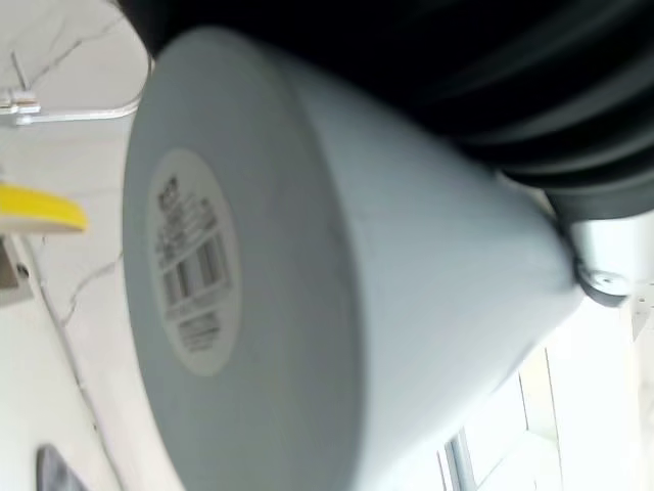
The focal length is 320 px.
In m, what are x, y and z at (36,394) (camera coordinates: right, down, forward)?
(-0.386, 0.172, 0.411)

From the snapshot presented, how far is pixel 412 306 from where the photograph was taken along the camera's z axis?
53 millimetres

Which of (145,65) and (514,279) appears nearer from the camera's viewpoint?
(514,279)

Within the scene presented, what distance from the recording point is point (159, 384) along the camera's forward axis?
8.3 cm

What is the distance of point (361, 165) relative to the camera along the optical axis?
0.161ft

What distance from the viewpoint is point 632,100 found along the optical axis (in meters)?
0.051

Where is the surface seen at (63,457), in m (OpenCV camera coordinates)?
(-0.369, 0.268, 0.433)

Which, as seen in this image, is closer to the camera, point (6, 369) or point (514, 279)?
point (514, 279)

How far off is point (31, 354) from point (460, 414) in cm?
58.8

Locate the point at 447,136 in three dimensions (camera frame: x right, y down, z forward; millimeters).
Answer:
(23, -26, 65)

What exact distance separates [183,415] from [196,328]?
0.075 ft

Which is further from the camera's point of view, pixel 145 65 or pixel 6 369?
pixel 145 65

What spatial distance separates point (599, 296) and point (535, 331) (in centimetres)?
4.3

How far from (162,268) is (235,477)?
0.157 feet

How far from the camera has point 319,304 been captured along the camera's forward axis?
0.051m

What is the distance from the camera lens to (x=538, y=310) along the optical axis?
8.3 cm

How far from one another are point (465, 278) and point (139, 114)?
0.262 feet

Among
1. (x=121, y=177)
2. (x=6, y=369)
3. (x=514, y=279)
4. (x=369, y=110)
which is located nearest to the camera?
(x=369, y=110)

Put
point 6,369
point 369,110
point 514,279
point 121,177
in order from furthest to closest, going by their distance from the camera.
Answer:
point 121,177 → point 6,369 → point 514,279 → point 369,110

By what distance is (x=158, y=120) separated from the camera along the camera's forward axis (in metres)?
0.067

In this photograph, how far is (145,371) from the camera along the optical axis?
8.7 cm

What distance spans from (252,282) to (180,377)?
38mm

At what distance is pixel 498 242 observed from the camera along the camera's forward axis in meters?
0.075
